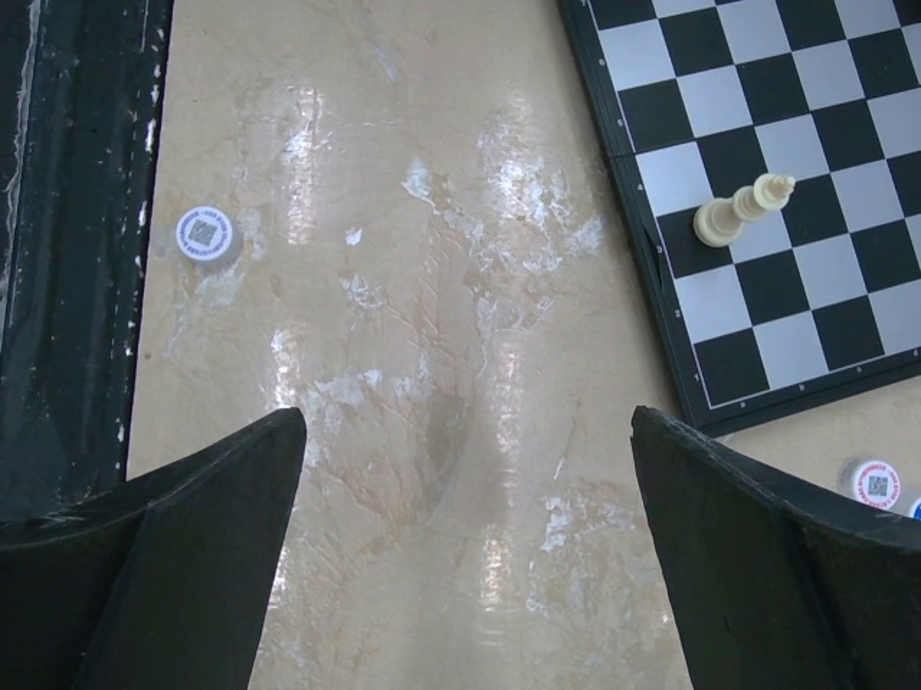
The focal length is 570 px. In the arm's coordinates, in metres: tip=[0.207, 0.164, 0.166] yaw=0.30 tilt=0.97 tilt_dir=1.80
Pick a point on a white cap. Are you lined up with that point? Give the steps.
White cap: pixel (209, 237)
Where the gripper would land if lowered straight down: (439, 414)
Error right in the image ≈ -0.120 m
Error up in the image ≈ 0.090 m
Image right, in the arm's axes = (cos(yaw), sin(yaw)) = (cos(0.30), sin(0.30)) = (0.955, 0.296)
Image up, in the arm's axes = (-sin(yaw), cos(yaw)) = (-0.296, 0.955)
Move = error right × image right + error up × image up = -0.120 × (0.955, 0.296) + 0.090 × (-0.296, 0.955) = (-0.141, 0.050) m
Target = tip + move = (0.207, 0.164) + (-0.141, 0.050) = (0.066, 0.214) m
Length of the move = √((-0.141)² + 0.050²) = 0.150 m
Lined up (within 0.02 m)? 0.150 ≥ 0.02, so no
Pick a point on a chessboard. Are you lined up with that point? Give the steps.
Chessboard: pixel (714, 94)
Where the gripper would land if lowered straight down: (439, 414)
Error right in the image ≈ 0.150 m
Error up in the image ≈ 0.177 m
Image right, in the arm's axes = (cos(yaw), sin(yaw)) = (cos(0.30), sin(0.30)) = (0.955, 0.296)
Image up, in the arm's axes = (-sin(yaw), cos(yaw)) = (-0.296, 0.955)
Move = error right × image right + error up × image up = 0.150 × (0.955, 0.296) + 0.177 × (-0.296, 0.955) = (0.091, 0.213) m
Target = tip + move = (0.207, 0.164) + (0.091, 0.213) = (0.298, 0.377) m
Length of the move = √(0.091² + 0.213²) = 0.232 m
Lined up (within 0.02 m)? 0.232 ≥ 0.02, so no
